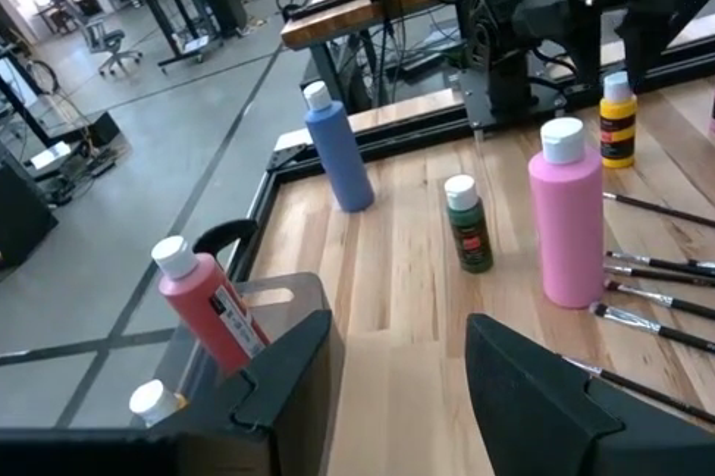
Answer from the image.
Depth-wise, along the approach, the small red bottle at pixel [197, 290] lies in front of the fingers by 254 mm.
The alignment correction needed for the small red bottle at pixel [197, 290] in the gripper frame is 140 mm left and 98 mm down.
